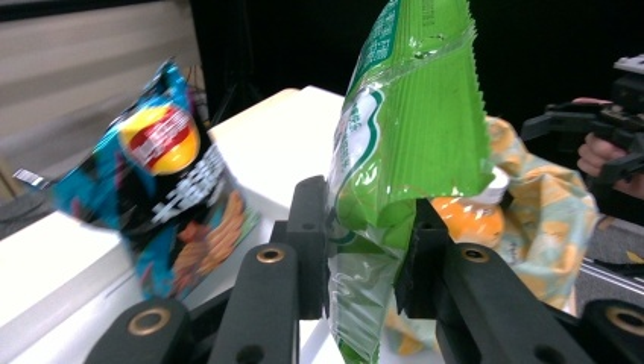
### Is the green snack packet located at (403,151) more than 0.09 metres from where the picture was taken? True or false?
false

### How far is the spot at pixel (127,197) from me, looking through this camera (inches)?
Roughly 9.8 inches.

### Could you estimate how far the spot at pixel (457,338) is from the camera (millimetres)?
I'd estimate 68 millimetres.

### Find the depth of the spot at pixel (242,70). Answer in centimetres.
151.9 centimetres.

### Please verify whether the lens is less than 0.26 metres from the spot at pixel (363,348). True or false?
true

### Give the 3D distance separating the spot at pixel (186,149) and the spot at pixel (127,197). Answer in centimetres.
Just about 5.7 centimetres.

